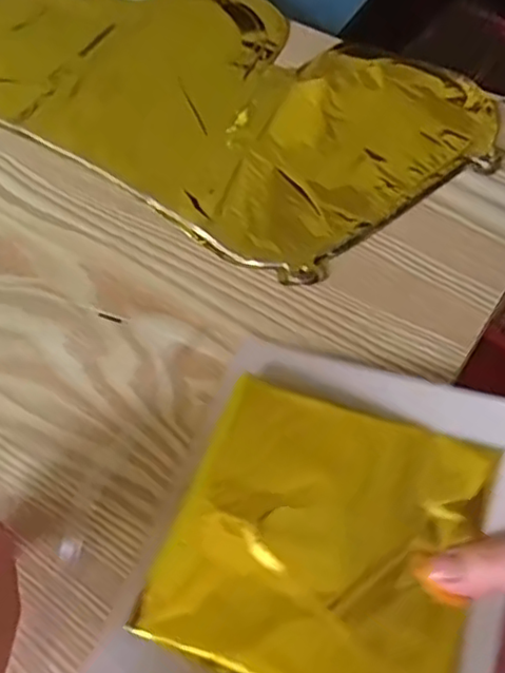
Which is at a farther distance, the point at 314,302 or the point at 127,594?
the point at 314,302

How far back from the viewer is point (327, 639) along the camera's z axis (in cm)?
29.3

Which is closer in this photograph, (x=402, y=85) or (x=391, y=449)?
(x=391, y=449)

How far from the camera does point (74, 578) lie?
32.0 centimetres

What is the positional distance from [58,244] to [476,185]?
27.0cm

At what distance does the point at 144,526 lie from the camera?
13.15 inches

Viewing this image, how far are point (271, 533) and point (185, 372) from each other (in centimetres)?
10.4

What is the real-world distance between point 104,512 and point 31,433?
62 millimetres

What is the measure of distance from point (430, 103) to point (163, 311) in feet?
0.777

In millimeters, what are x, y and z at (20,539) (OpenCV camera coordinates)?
(-114, 100, 326)

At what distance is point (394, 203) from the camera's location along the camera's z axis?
0.438m

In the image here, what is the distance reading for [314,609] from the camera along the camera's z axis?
300mm

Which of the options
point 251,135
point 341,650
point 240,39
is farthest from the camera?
point 240,39

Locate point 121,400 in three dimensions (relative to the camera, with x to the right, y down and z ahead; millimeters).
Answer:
(-72, 35, 369)

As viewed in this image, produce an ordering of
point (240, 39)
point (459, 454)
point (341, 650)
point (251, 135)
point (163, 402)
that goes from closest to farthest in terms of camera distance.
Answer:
1. point (341, 650)
2. point (459, 454)
3. point (163, 402)
4. point (251, 135)
5. point (240, 39)

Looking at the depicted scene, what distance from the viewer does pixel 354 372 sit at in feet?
1.201

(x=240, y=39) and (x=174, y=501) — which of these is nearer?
(x=174, y=501)

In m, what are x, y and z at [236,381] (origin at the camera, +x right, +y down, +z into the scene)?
(-0.009, 0.024, 0.363)

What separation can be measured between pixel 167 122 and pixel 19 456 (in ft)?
0.814

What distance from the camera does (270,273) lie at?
41.3 centimetres

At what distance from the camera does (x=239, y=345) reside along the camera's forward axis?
0.386 meters

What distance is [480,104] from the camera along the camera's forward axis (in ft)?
1.581

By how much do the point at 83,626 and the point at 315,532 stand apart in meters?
0.117
